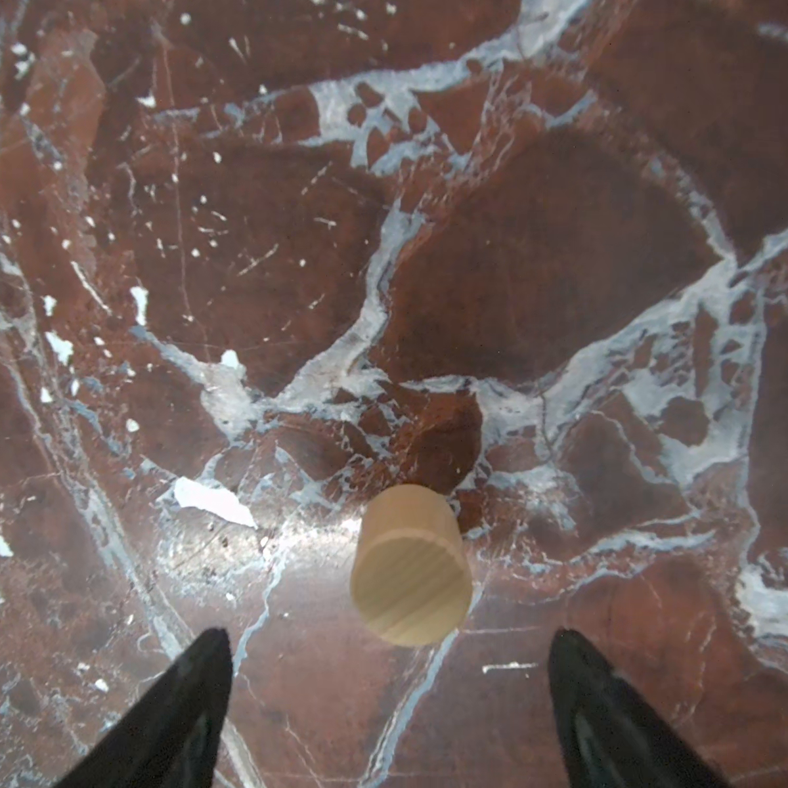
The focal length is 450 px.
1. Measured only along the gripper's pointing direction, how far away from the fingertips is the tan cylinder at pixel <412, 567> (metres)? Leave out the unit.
0.016
